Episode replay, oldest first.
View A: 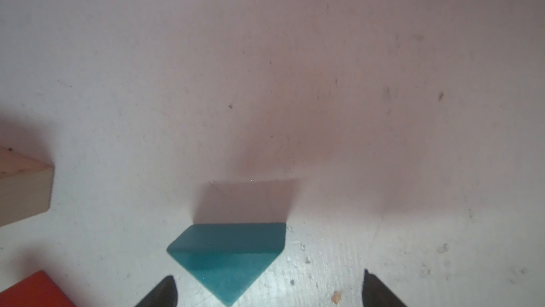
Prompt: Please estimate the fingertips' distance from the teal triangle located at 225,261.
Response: The teal triangle located at 225,261 is 25 mm away.

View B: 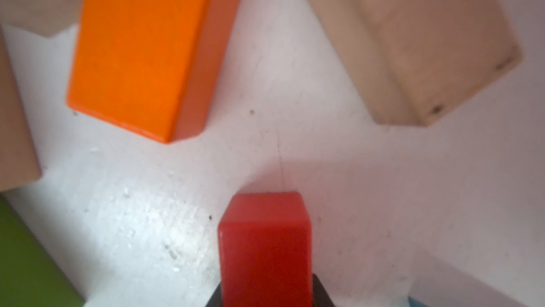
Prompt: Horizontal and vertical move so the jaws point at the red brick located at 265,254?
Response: 3 mm left and 36 mm up in the gripper frame.

